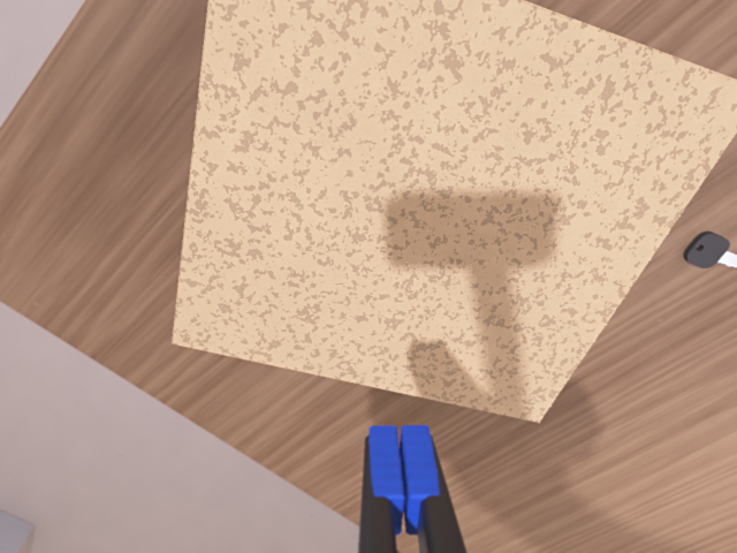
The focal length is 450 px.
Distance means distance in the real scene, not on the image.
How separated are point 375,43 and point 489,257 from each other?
8.6 centimetres

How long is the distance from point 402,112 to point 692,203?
186mm

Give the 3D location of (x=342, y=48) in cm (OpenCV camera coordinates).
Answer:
(-0.8, -7.0, 13.8)

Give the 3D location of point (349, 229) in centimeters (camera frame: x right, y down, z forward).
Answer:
(-0.7, -1.7, 16.8)

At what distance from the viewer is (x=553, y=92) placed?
0.476 feet

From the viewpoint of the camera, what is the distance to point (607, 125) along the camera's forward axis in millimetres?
150

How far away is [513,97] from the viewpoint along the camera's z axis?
14.6cm

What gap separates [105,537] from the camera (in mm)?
1964

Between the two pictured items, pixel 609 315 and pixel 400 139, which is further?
pixel 609 315

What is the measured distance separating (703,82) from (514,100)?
60mm

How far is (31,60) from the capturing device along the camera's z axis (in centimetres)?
104.1

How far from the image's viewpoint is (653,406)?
31.2cm

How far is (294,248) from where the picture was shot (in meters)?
0.171

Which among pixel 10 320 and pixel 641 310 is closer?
pixel 641 310

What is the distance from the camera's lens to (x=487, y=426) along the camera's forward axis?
1.050ft

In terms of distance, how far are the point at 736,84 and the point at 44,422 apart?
203.8 centimetres

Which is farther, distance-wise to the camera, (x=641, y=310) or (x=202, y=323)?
(x=641, y=310)
